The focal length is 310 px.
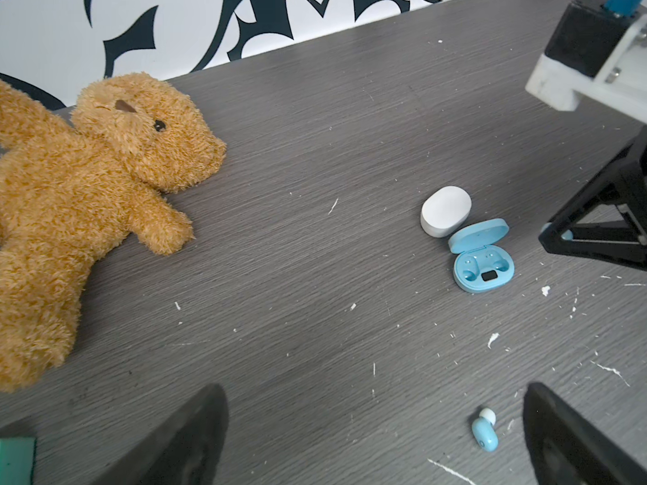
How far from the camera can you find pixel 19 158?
0.33 metres

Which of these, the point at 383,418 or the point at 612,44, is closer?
the point at 612,44

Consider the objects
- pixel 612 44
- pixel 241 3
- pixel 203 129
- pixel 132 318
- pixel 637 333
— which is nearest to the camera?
pixel 612 44

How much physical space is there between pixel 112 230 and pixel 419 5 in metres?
0.65

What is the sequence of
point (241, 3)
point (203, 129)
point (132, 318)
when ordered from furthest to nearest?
point (241, 3) → point (203, 129) → point (132, 318)

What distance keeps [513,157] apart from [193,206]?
0.41 metres

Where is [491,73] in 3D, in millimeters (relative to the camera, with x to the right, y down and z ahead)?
(266, -250, 438)

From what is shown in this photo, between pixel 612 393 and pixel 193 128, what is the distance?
0.48m

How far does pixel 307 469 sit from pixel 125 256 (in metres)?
0.28

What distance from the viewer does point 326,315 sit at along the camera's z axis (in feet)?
1.01

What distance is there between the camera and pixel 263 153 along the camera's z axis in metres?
0.43

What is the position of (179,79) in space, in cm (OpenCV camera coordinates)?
(-23.0, -25.2, 53.3)

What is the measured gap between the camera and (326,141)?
16.48 inches

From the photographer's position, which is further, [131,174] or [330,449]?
[131,174]

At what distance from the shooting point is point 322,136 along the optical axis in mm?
425

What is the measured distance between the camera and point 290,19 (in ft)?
1.79

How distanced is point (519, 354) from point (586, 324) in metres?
0.07

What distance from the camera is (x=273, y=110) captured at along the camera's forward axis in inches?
18.29

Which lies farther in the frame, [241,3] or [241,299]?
[241,3]

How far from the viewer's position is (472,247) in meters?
0.28

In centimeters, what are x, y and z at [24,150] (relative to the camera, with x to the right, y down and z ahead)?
(-27.4, -8.2, 33.1)

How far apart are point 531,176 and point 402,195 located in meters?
0.16

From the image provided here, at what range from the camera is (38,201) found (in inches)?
12.70
